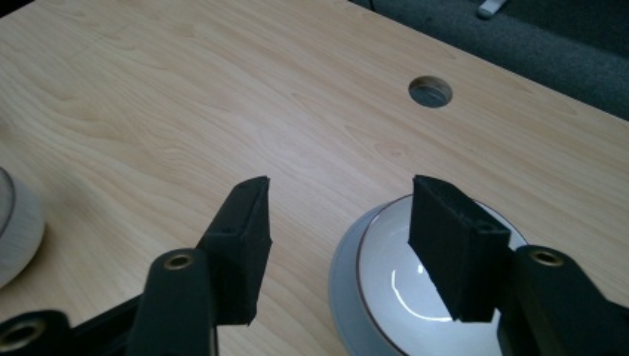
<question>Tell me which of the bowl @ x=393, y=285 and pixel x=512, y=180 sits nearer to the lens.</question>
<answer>bowl @ x=393, y=285</answer>
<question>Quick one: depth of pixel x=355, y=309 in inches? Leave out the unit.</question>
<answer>10.0</answer>
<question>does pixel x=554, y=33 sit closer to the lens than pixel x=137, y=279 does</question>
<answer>No.</answer>
